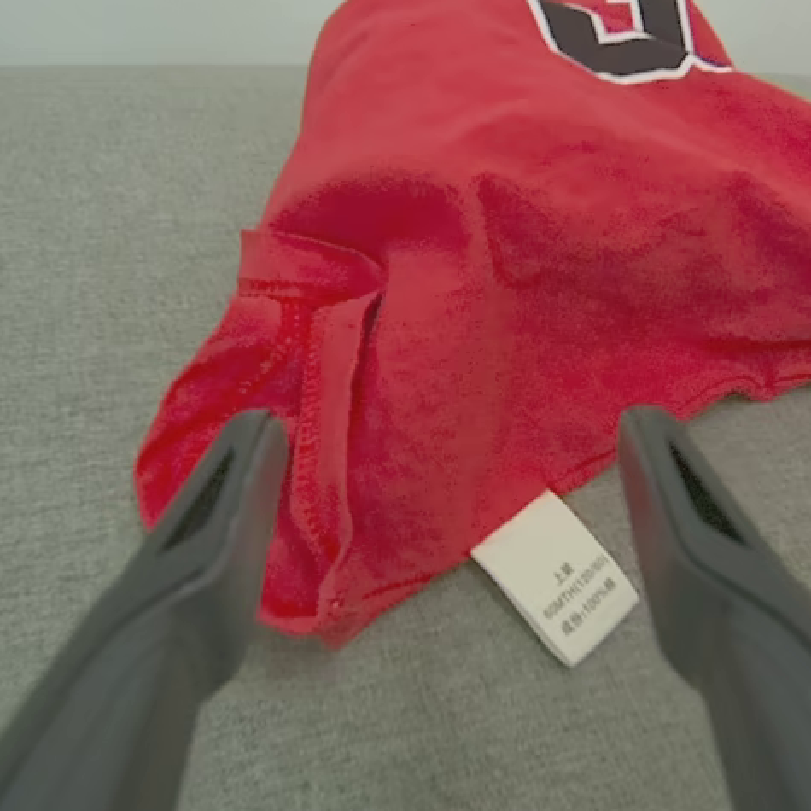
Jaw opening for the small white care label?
My estimate is 3.0 centimeters.
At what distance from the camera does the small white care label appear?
I'd estimate 17.6 centimeters.
